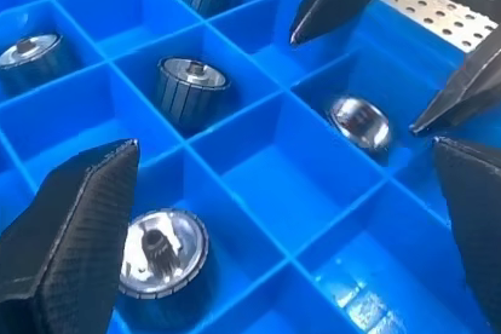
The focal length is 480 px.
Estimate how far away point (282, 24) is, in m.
0.27
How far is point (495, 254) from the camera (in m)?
0.08
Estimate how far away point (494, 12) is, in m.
0.19
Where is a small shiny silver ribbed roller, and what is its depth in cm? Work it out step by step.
Location: (191, 87)
Opposite edges: (158, 76), (214, 108)
Apparent span = √((214 − 158)² + (108 − 76)²) = 64 px
True span ≈ 3.0 cm
Depth = focal length × true span ÷ apparent span = 480 × 3.0 ÷ 64 = 22.5 cm
